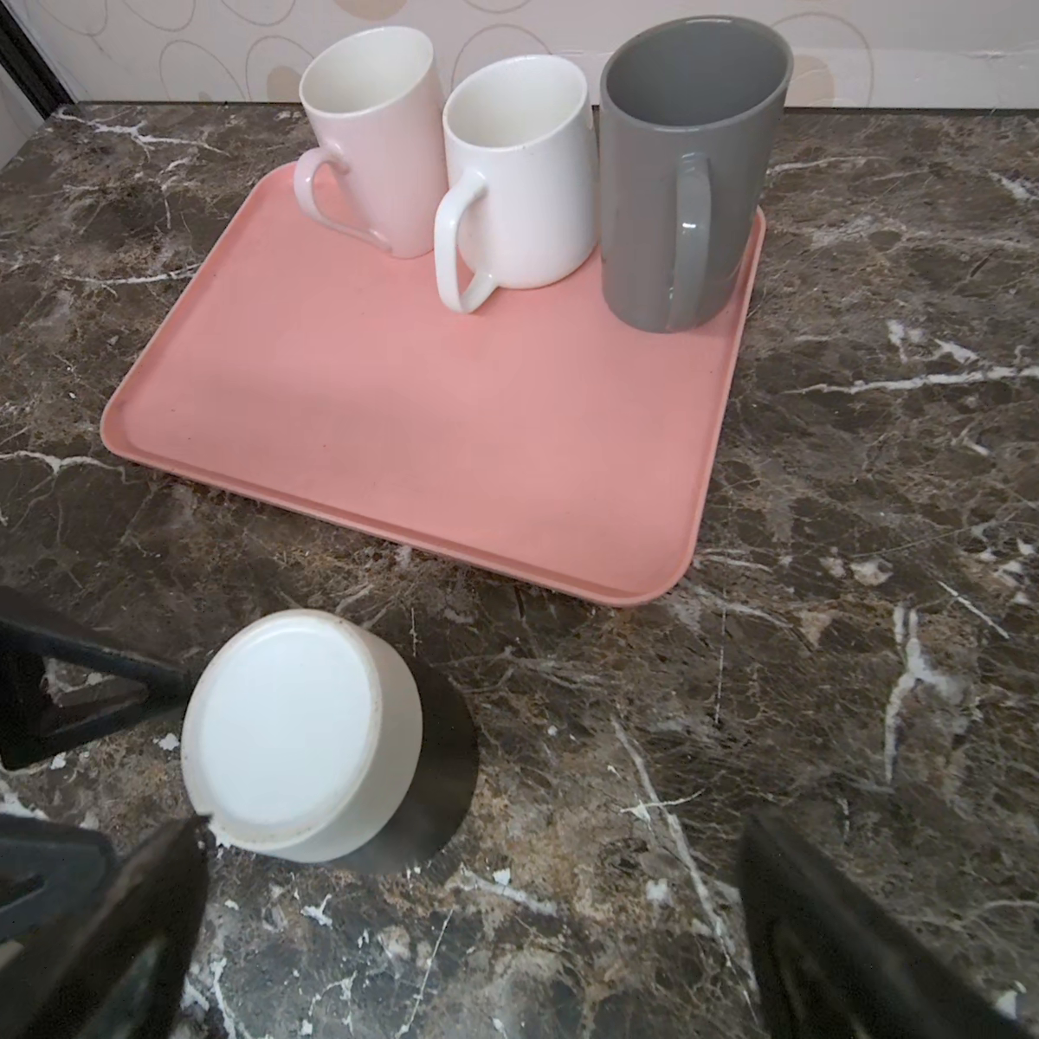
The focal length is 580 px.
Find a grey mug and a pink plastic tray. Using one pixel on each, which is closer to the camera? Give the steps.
Grey mug: at (693, 88), depth ≈ 28.3 cm
Pink plastic tray: at (508, 438), depth ≈ 32.9 cm
Compare the depths: 28.3 < 32.9
Answer: grey mug
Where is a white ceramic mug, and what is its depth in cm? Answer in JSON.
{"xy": [519, 203], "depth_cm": 32.0}
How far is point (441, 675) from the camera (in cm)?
27.8
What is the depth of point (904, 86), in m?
0.402
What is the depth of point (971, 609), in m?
0.248
